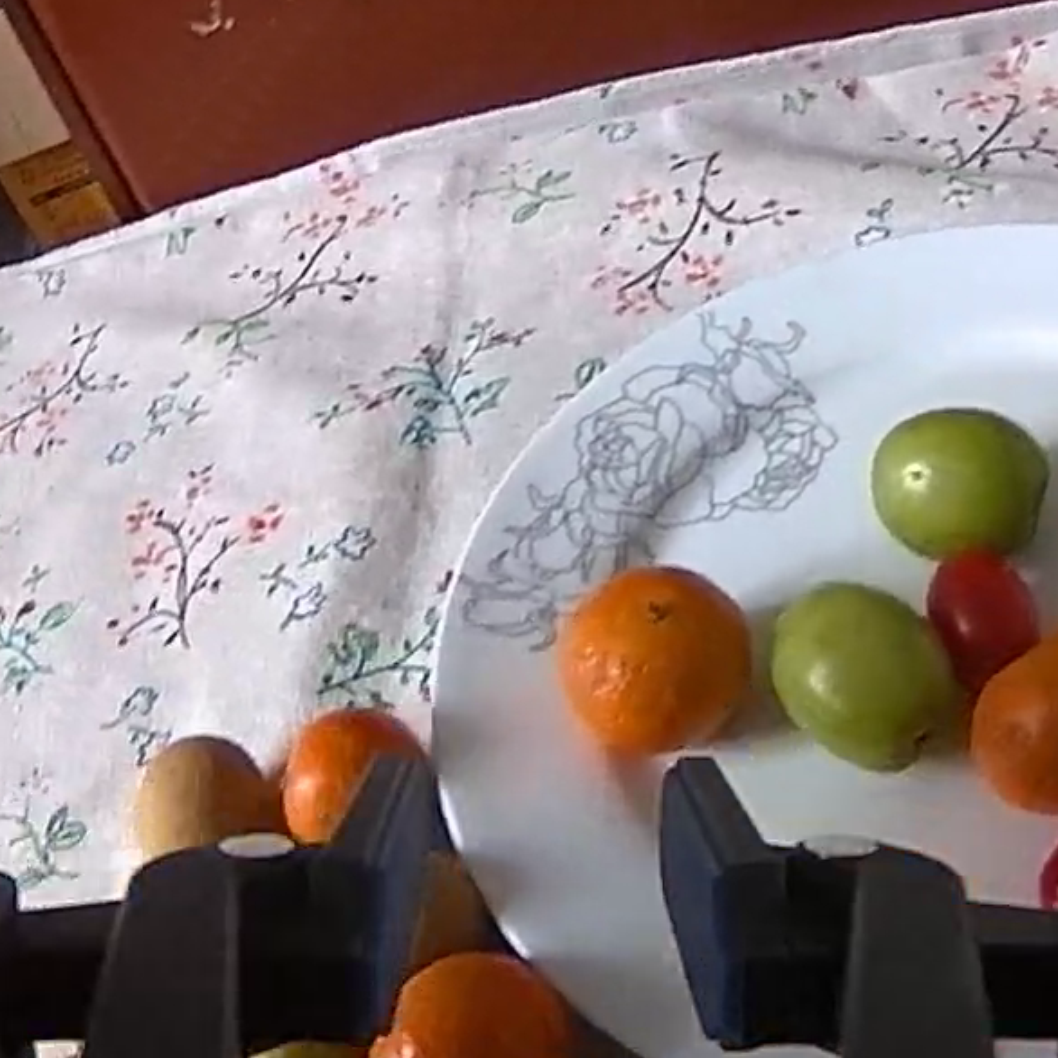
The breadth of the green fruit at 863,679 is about 0.033m.
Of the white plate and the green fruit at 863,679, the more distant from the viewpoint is the white plate.
